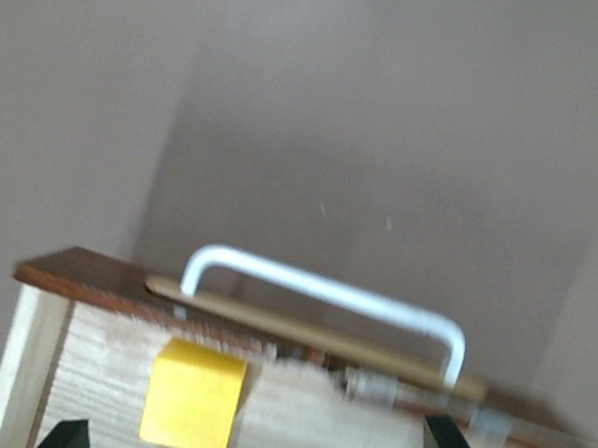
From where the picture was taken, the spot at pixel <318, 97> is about 45 cm away.
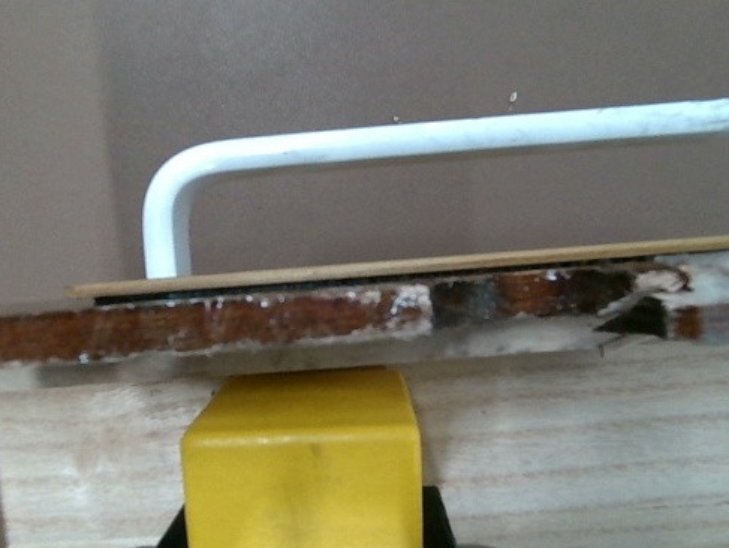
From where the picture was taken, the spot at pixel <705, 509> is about 17 cm away.
